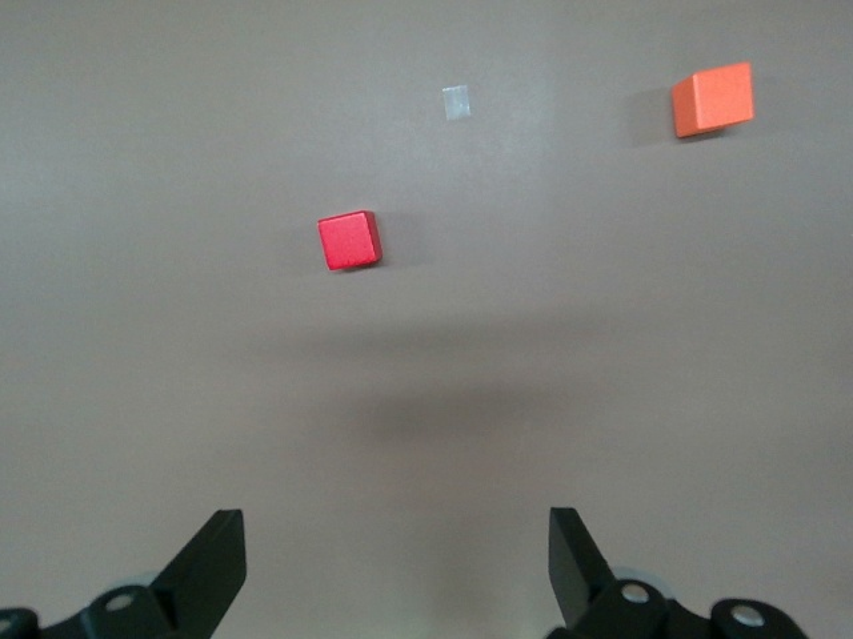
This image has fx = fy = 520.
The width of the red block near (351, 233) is 5.3 centimetres.
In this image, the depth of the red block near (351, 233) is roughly 48.9 centimetres.
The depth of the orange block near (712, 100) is 46.1 centimetres.
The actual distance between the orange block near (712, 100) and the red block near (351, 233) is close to 35.0 centimetres.
